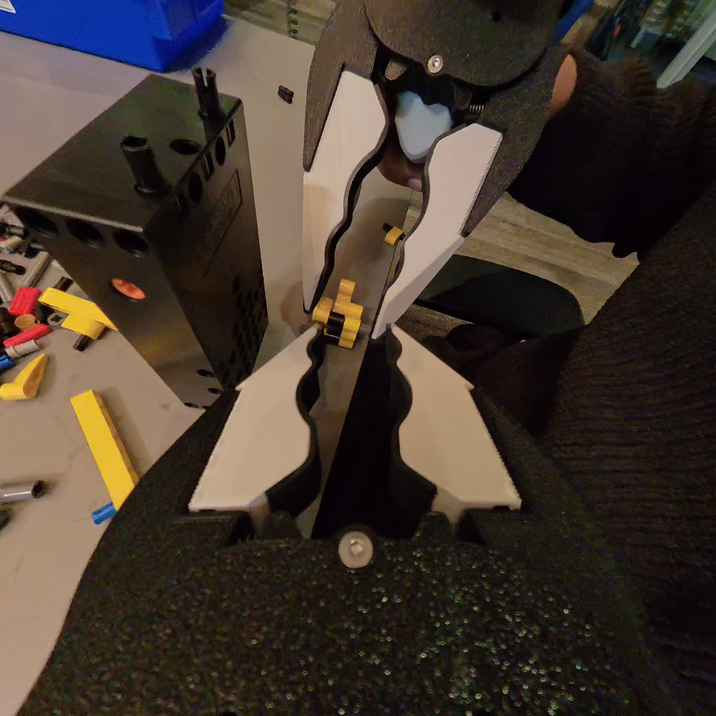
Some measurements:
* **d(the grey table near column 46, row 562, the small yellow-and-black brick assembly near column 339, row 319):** 5.7 inches
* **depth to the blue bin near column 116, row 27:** 9.9 inches
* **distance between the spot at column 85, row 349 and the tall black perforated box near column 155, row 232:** 5.1 inches
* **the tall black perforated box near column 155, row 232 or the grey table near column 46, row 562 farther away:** the grey table
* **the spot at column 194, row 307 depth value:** 3.1 inches
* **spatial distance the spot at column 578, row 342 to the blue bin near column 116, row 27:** 17.1 inches
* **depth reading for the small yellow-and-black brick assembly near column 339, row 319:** 6.1 inches
